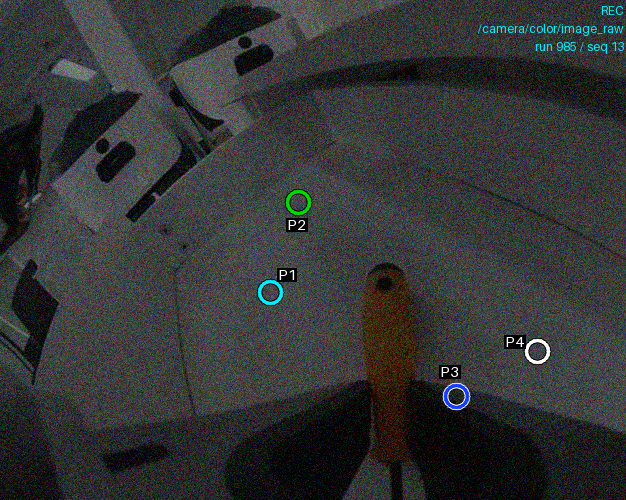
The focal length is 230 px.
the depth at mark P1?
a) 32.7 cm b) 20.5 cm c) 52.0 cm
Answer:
b)
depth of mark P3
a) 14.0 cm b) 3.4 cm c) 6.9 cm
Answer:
c)
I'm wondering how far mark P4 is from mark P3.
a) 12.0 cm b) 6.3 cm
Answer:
b)
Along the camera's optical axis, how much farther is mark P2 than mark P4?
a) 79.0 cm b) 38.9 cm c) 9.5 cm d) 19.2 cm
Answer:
d)
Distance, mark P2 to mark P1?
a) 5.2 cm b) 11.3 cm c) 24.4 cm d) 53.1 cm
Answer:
b)
